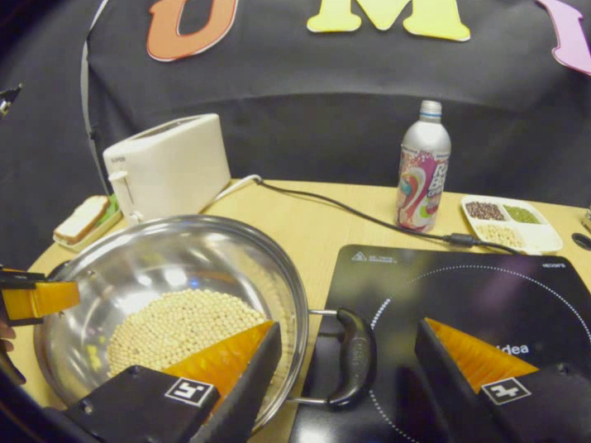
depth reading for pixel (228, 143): 63.0 centimeters.
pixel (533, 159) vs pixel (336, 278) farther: Pixel (533, 159).
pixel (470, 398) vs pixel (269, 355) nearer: Pixel (470, 398).
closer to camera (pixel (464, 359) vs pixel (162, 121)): Pixel (464, 359).
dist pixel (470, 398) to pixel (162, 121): 81.7 centimeters.
